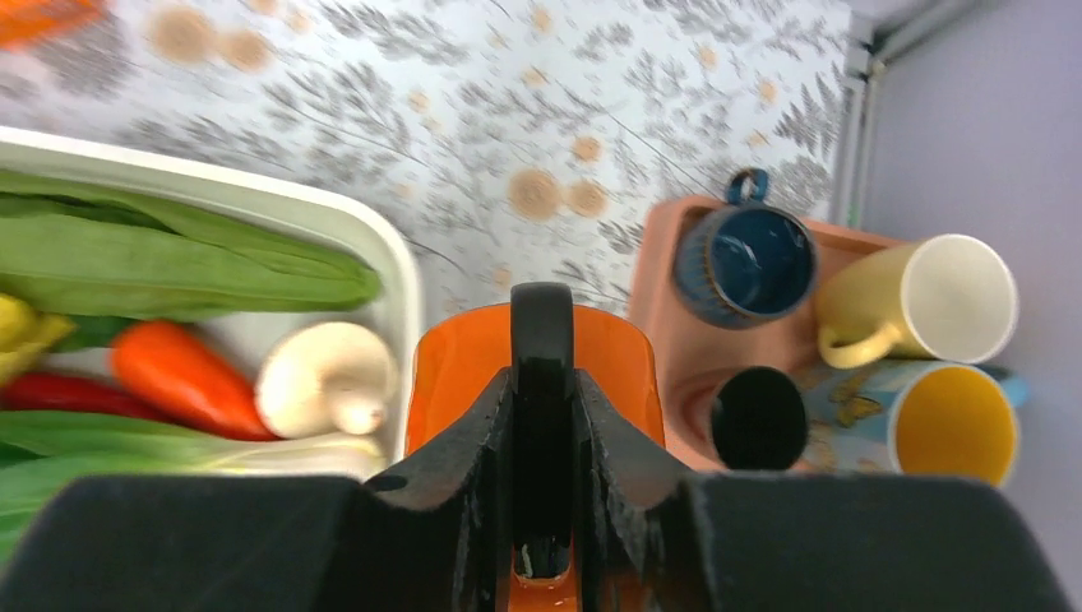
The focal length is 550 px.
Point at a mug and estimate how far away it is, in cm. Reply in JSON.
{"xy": [921, 300], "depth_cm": 34.6}
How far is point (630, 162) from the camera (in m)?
0.427
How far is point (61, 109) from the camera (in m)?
0.355
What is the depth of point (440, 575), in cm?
5.5
